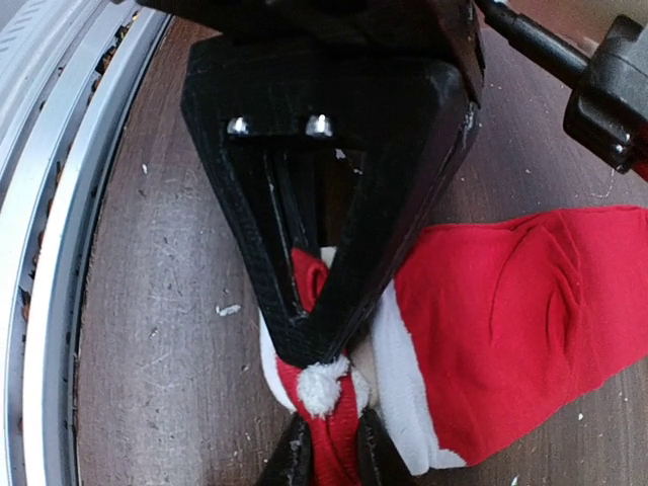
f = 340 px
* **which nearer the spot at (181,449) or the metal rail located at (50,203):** spot at (181,449)
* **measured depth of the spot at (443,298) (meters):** 0.108
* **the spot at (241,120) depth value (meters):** 0.071
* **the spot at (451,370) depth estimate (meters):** 0.099
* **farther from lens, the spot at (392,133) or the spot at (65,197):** spot at (65,197)
